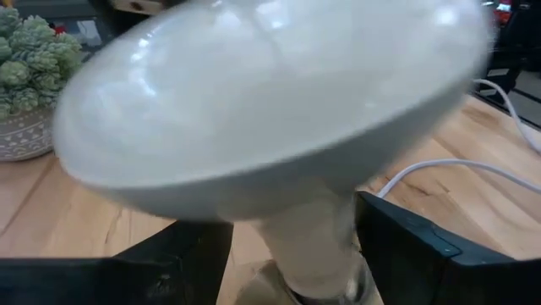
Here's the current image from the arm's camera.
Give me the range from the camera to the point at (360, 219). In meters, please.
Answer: Close to 0.100 m.
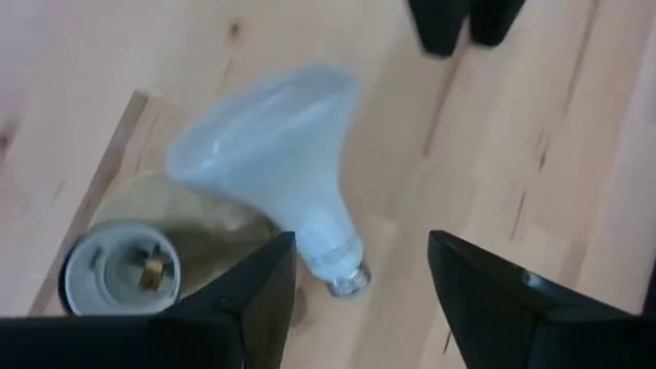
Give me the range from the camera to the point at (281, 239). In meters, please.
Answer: Close to 0.098 m.
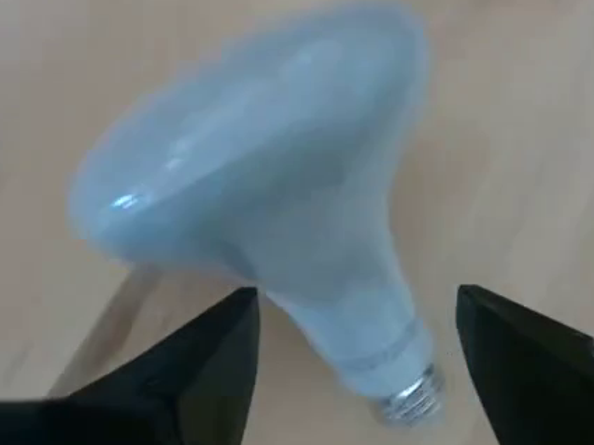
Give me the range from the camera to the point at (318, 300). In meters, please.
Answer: Close to 0.154 m.
